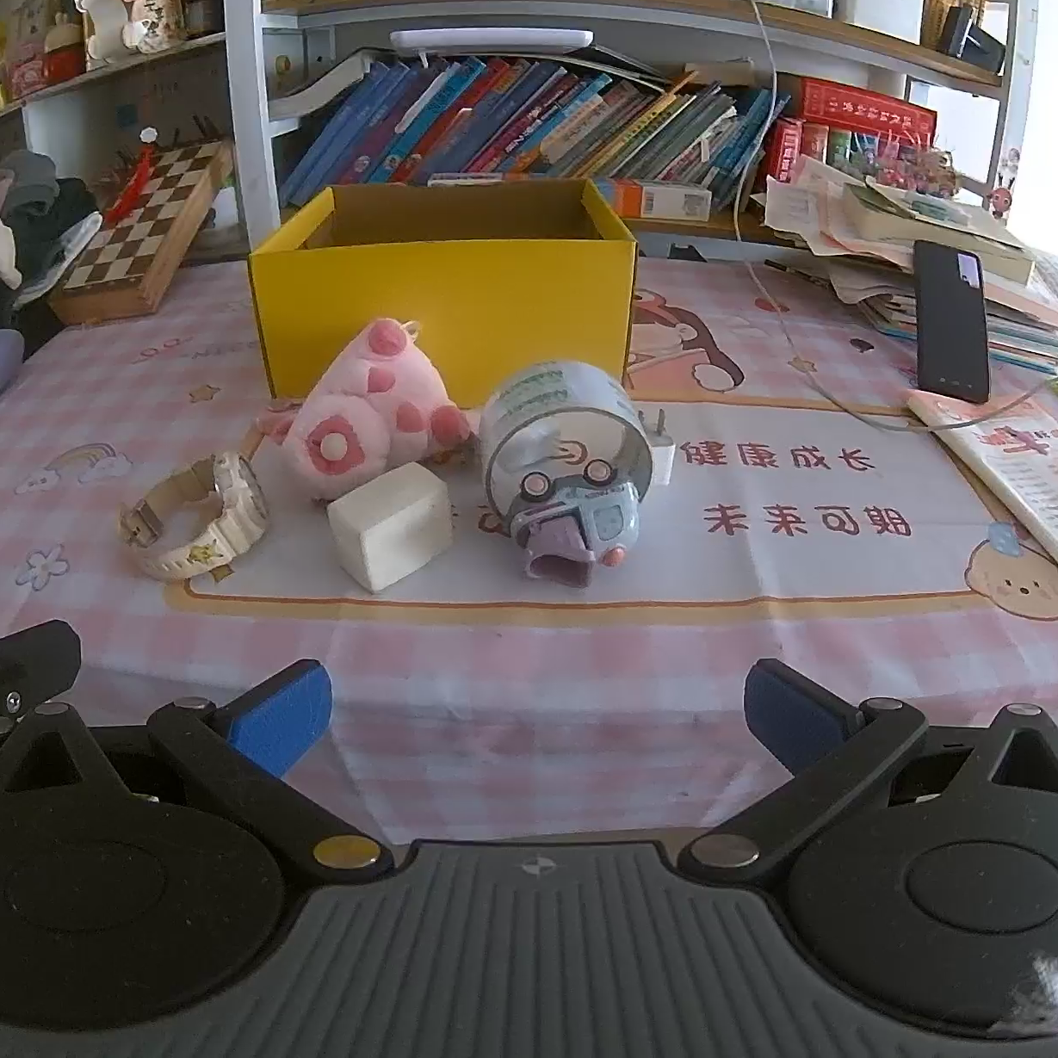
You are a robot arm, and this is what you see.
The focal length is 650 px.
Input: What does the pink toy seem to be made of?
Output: Soft plush fabric
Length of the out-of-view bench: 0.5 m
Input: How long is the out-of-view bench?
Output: 0.5 m
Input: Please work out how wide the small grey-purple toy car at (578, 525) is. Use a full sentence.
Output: The real width of the small grey-purple toy car at (578, 525) is roughly 0.057 m.
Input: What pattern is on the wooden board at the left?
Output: Brown and white checkerboard squares
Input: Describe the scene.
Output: A table with a pink and white checked cloth holds a yellow box, a pink plush toy, a watch, a white block, a roll of tape and a small toy car. Behind it are shelves of books, with papers and a phone on the right and a checkered board on the left. Dark gripper parts with blue pads are in the foreground.
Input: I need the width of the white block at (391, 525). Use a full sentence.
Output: The white block at (391, 525) has a width of 0.058 m.
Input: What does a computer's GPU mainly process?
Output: Graphics and parallel computations
